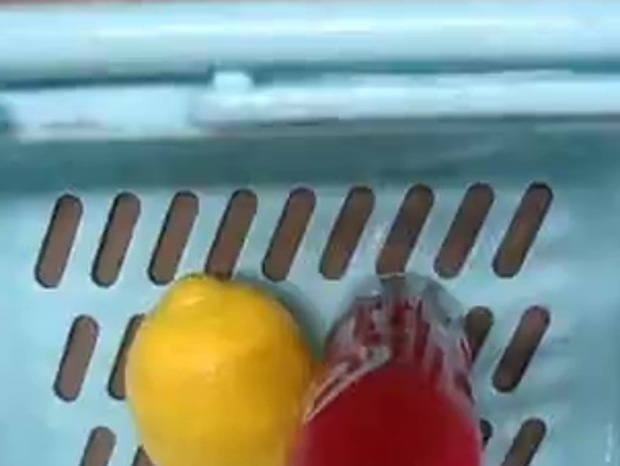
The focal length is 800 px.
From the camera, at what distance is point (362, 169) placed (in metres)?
0.29

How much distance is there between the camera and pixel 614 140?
272 mm

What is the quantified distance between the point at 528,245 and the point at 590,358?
0.169 ft

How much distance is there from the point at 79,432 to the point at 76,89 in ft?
0.77

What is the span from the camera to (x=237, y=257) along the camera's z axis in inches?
12.10

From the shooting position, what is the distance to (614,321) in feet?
0.95

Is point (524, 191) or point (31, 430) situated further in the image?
point (31, 430)

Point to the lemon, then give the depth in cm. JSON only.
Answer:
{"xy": [216, 391], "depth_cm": 26.0}

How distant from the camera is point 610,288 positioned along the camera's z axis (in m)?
0.29

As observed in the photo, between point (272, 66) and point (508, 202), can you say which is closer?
point (272, 66)

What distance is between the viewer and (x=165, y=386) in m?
0.26

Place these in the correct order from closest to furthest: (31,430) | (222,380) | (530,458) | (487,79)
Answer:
(487,79) < (222,380) < (530,458) < (31,430)

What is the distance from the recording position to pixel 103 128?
133 millimetres

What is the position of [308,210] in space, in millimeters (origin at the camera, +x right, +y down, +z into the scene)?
(0, -8, 301)

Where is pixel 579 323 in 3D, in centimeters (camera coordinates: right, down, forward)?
(10.3, 3.4, 29.2)

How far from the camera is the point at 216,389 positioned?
26.0 cm

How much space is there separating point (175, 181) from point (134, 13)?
189 mm

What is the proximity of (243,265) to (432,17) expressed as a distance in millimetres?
205
